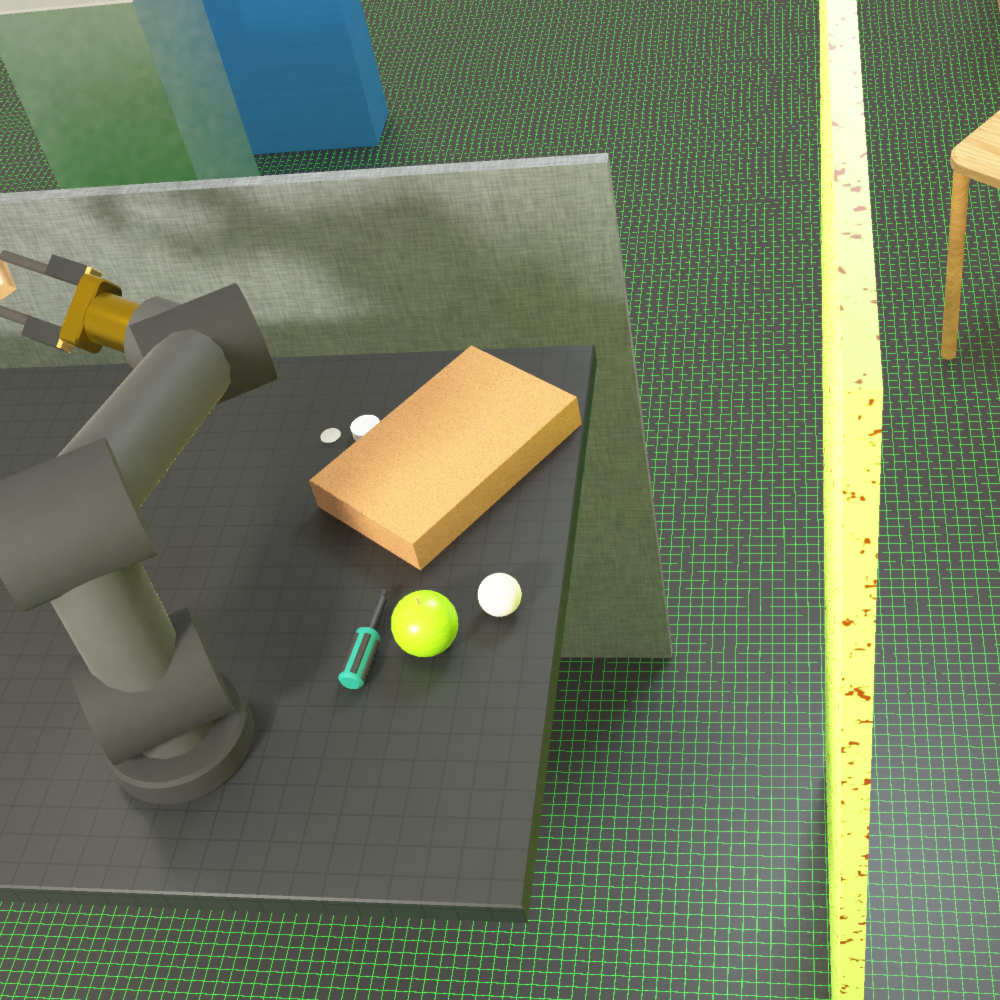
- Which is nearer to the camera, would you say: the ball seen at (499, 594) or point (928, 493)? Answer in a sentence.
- Between the ball seen at (499, 594) and point (928, 493), the lens is nearest to the ball seen at (499, 594).
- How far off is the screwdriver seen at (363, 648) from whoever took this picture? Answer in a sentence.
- The camera is separated from the screwdriver seen at (363, 648) by 1.43 m.
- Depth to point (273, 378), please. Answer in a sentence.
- From the lens, point (273, 378) is about 1.52 m away.
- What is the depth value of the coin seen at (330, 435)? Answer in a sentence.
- The z-distance from the camera to the coin seen at (330, 435) is 1.69 m.
